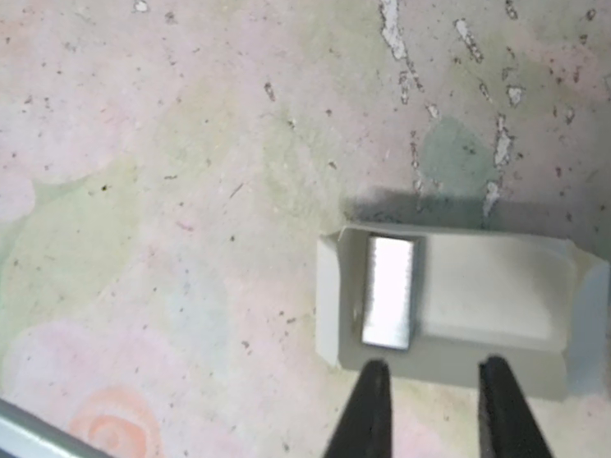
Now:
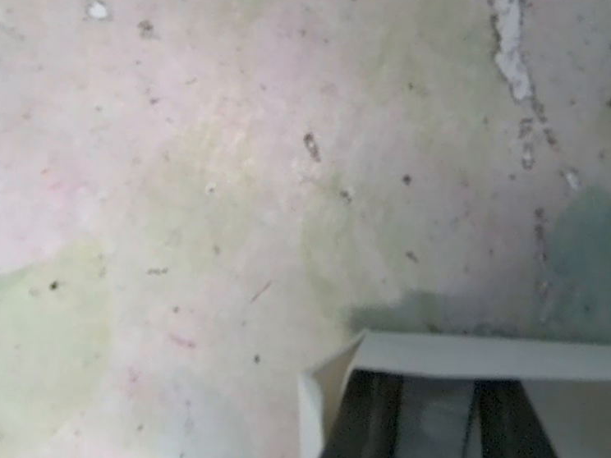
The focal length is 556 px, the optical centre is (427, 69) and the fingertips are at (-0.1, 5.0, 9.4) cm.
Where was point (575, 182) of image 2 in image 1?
[435, 113]
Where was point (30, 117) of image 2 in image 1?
[96, 75]
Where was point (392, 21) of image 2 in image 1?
[319, 10]
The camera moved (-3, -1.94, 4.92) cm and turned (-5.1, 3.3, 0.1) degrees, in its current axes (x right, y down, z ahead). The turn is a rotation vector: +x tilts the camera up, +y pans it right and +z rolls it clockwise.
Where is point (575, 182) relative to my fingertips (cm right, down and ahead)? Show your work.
Match in image 1: (435, 113)
Lens distortion: small
Corrected for the turn = (435, 113) rotated by (5.1, -3.3, -0.1) degrees = (403, 63)
Disparity in x = 403 - 575 = -172 px
Pixels from centre = 403 - 427 = -24 px
Depth = (focal length · move right - pixels from centre · move ahead) / disparity = (556 · (-3) - (-24) · 4.92) / (-172) = (-1668 - (-118.08)) / (-172) = -1549.92 / (-172) = 9.0 cm
Right of the camera = (x - centre x) · depth / focal length = (575 - 427) · 9.0 / 556 = 2.4 cm
Down from the camera = (y - centre y) · depth / focal length = (182 - 69) · 9.0 / 556 = 1.8 cm
From the fingertips = (right, down, depth) - fingertips = (2.4, 1.8, 9.0) - (-0.1, 5.0, 9.4) = (2.5, -3.2, -0.4) cm
Would the fingertips close on that exact spot? no
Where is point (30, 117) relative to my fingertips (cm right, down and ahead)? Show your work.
Match in image 1: (96, 75)
Lens distortion: small
Corrected for the turn = (96, 75) rotated by (5.1, -3.3, -0.1) degrees = (50, 25)
Disparity in y = 25 - 117 = -92 px
Pixels from centre = 25 - 69 = -44 px
Depth = (focal length · move down - pixels from centre · move ahead) / disparity = (556 · (-1.94) - (-44) · 4.92) / (-92) = (-1078.64 - (-216.48)) / (-92) = -862.16 / (-92) = 9.4 cm
Right of the camera = (x - centre x) · depth / focal length = (30 - 427) · 9.4 / 556 = -6.7 cm
Down from the camera = (y - centre y) · depth / focal length = (117 - 69) · 9.4 / 556 = 0.8 cm
From the fingertips = (right, down, depth) - fingertips = (-6.7, 0.8, 9.4) - (-0.1, 5.0, 9.4) = (-6.6, -4.2, 0.0) cm
Would the fingertips close on that exact spot? no
